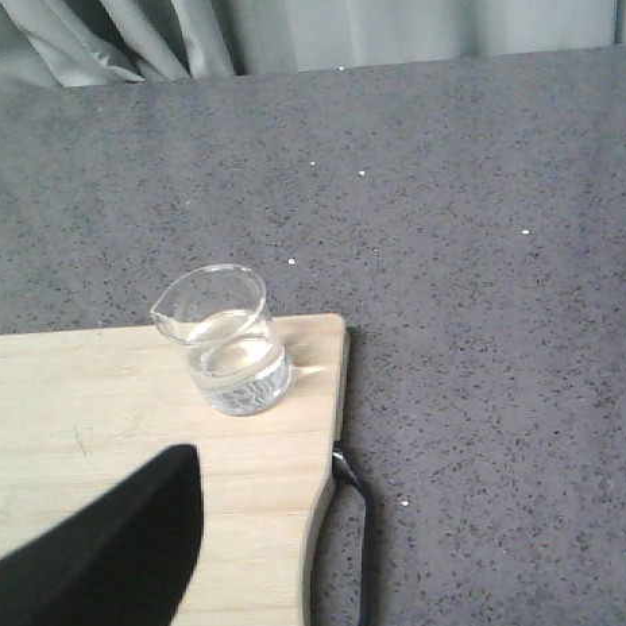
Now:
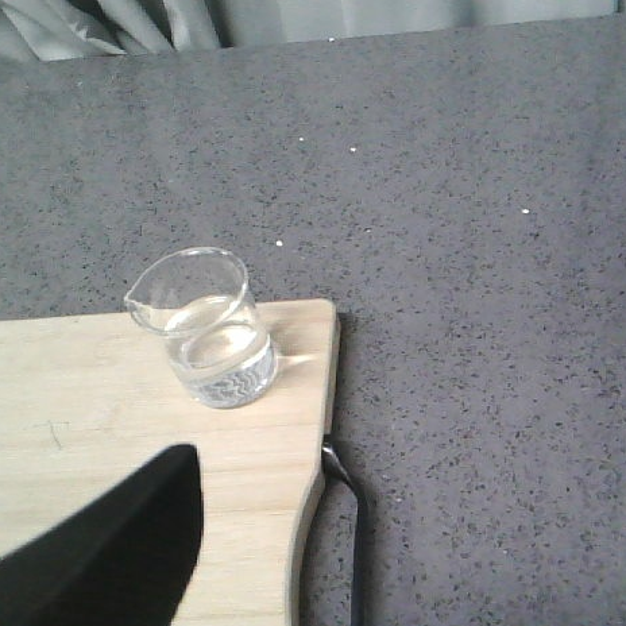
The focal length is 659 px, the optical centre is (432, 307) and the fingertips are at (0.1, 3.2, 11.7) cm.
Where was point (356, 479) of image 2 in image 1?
[365, 483]
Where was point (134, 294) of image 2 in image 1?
[159, 308]
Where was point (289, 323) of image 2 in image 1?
[301, 336]
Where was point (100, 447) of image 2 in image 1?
[122, 452]
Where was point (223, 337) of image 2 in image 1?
[240, 349]
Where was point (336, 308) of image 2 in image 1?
[346, 322]
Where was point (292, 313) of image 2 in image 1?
[304, 327]
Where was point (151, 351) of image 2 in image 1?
[172, 361]
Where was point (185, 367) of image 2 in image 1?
[205, 376]
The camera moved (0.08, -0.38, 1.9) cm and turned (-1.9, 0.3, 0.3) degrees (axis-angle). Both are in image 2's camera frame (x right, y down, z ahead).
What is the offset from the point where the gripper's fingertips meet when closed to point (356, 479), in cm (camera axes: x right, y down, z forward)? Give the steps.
Same point in image 1: (365, 483)
Lens distortion: small
With the camera's turn undone = (365, 483) rotated by (1.9, -0.3, -0.3) degrees = (363, 460)
Disparity in y = 460 - 479 = -19 px
Pixels from centre = 460 - 307 = 153 px
Depth = (focal length * move down - pixels from centre * move ahead) / disparity = (659 * (-0.38) - 153 * 1.9) / (-19) = (-250.42 - 290.7) / (-19) = -541.12 / (-19) = 28.5 cm
Right of the camera = (x - centre x) * depth / focal length = (356 - 432) * 28.5 / 659 = -3.3 cm
Down from the camera = (y - centre y) * depth / focal length = (479 - 307) * 28.5 / 659 = 7.4 cm
From the fingertips = (right, down, depth) - fingertips = (-3.3, 7.4, 28.5) - (0.1, 3.2, 11.7) = (-3.4, 4.2, 16.8) cm
Between the fingers? no
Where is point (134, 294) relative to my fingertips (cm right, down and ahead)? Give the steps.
Same point in image 1: (159, 308)
Lens distortion: small
With the camera's turn undone = (159, 308) rotated by (1.9, -0.3, -0.3) degrees = (155, 288)
Disparity in x = 155 - 134 = 21 px
Pixels from centre = 155 - 432 = -277 px
Depth = (focal length * move right - pixels from centre * move ahead) / disparity = (659 * 0.08 - (-277) * 1.9) / 21 = (52.72 - (-526.3)) / 21 = 579.02 / 21 = 27.6 cm
Right of the camera = (x - centre x) * depth / focal length = (134 - 432) * 27.6 / 659 = -12.5 cm
Down from the camera = (y - centre y) * depth / focal length = (294 - 307) * 27.6 / 659 = -0.5 cm
From the fingertips = (right, down, depth) - fingertips = (-12.5, -0.5, 27.6) - (0.1, 3.2, 11.7) = (-12.6, -3.7, 15.9) cm
Between the fingers? no
